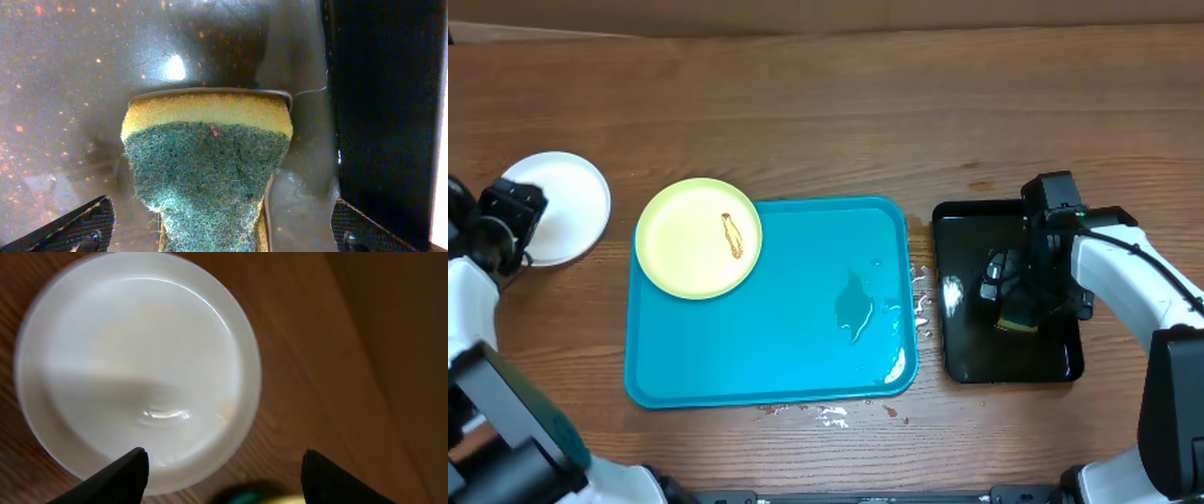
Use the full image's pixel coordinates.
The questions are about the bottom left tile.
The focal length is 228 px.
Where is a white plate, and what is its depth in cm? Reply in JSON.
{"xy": [140, 363], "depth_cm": 18.9}
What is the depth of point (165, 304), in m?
0.199
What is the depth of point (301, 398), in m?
0.311
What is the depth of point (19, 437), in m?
0.146
